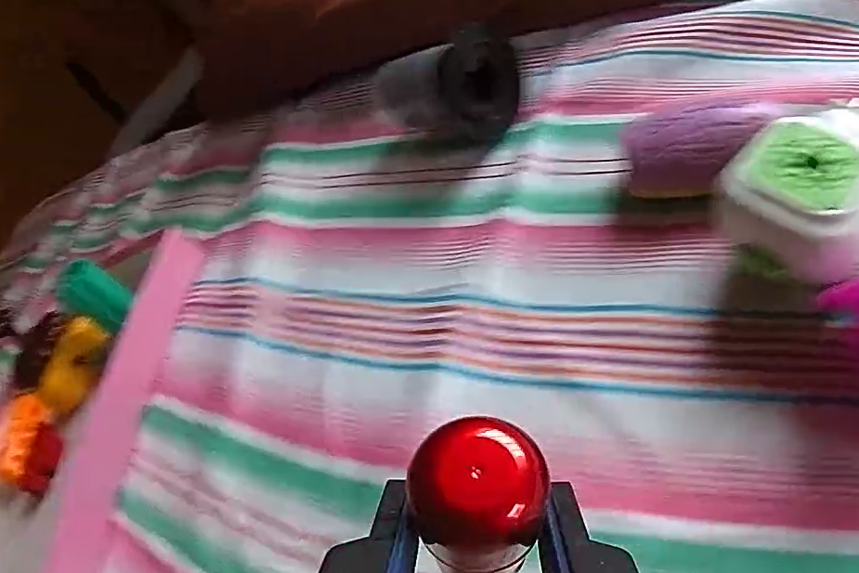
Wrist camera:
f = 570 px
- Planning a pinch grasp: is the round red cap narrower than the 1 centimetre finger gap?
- No.
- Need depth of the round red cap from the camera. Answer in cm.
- 10.6 centimetres.
